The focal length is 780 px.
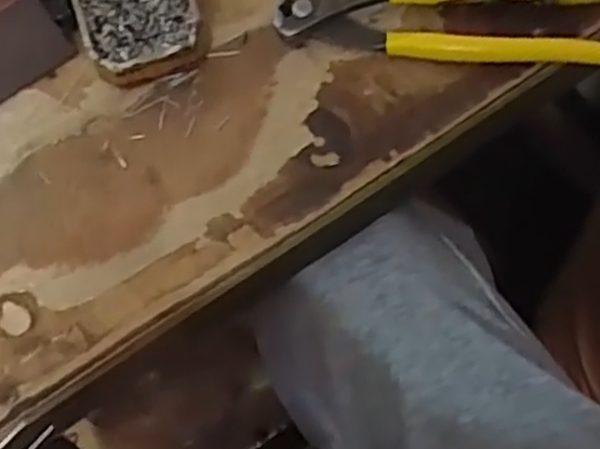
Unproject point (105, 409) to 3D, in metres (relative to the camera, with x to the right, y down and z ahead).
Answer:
(-0.263, 0.250, 1.054)

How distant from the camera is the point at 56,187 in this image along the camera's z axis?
15.54 inches

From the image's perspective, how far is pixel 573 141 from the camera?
1020 mm

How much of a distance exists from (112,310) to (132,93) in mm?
118

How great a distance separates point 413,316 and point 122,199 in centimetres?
15.8

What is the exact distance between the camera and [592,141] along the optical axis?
0.999 meters

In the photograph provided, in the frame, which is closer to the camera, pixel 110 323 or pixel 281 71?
pixel 110 323

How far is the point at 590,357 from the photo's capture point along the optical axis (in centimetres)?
75.2

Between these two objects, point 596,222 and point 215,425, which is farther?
point 215,425

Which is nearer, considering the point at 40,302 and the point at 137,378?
the point at 40,302

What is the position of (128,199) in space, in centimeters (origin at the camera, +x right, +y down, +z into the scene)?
(-8.5, -1.3, 38.9)

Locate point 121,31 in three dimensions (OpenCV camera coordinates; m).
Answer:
(-0.093, -0.100, 0.410)

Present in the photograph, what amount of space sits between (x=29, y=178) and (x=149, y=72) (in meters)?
0.081

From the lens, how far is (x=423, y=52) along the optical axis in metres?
0.391

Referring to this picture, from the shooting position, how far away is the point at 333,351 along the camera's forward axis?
41.0 centimetres

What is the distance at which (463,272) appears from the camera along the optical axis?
0.420 metres

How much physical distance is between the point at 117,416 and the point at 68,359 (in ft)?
2.438

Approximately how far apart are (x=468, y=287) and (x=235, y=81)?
0.164 m

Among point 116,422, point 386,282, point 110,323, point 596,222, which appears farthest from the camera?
point 116,422

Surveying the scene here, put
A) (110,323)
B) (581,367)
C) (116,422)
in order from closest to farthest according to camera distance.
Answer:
(110,323), (581,367), (116,422)

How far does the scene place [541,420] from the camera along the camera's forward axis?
1.283 feet

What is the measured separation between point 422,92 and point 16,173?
209 mm

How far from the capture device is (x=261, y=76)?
0.405 meters
